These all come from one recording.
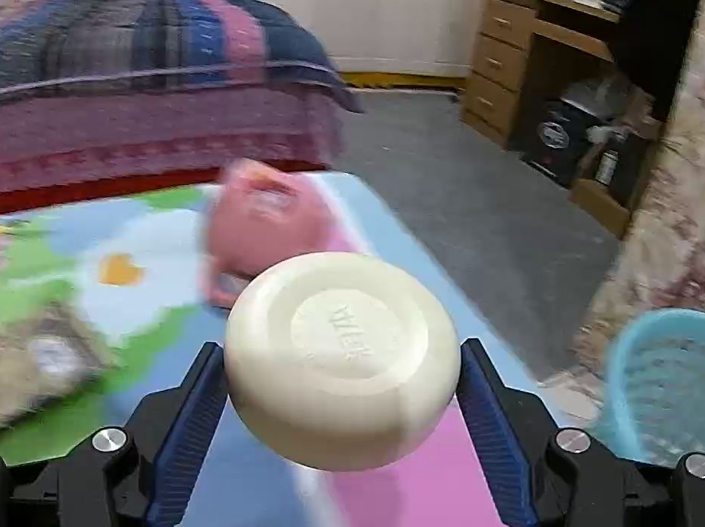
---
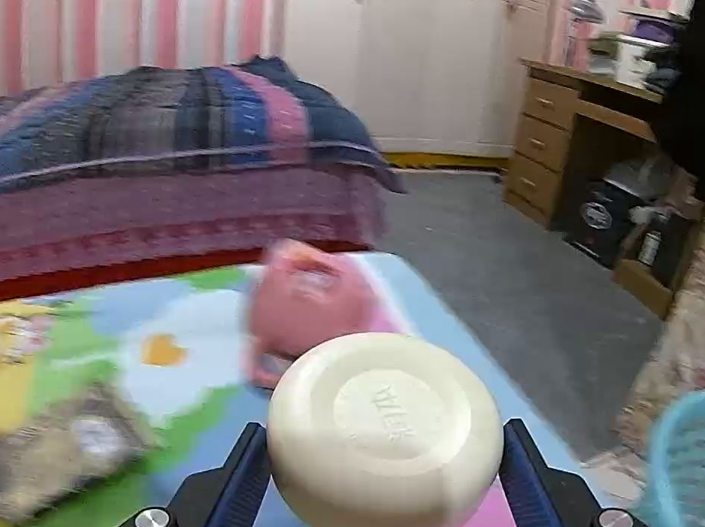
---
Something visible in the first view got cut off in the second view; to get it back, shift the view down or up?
down
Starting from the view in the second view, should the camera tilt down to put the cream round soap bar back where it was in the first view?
yes
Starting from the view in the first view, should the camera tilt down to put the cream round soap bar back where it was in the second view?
no
